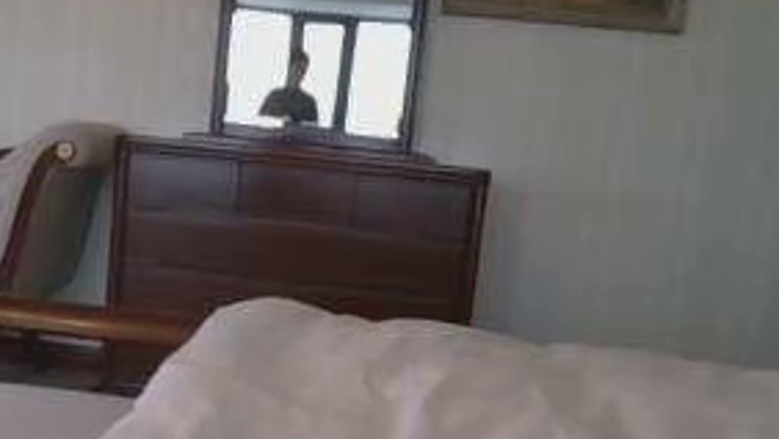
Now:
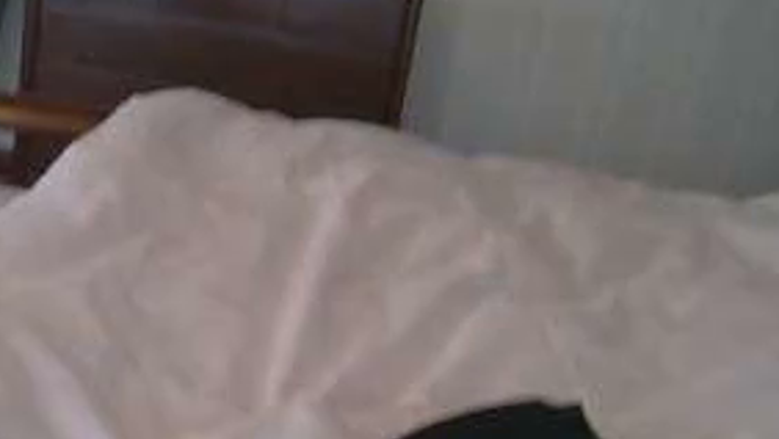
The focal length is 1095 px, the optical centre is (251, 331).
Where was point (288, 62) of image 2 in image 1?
[361, 255]
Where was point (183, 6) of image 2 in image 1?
[259, 209]
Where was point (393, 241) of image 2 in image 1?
out of view
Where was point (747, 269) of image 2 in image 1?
out of view
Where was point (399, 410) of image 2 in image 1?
out of view
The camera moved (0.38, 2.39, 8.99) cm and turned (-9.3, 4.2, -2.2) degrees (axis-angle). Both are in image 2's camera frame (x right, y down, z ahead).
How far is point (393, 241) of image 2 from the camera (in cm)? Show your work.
Same point in image 1: out of view, so can't triangulate
Depth ≈ 106.2 cm
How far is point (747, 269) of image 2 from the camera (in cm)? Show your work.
Same point in image 1: out of view, so can't triangulate
Depth ≈ 123.5 cm
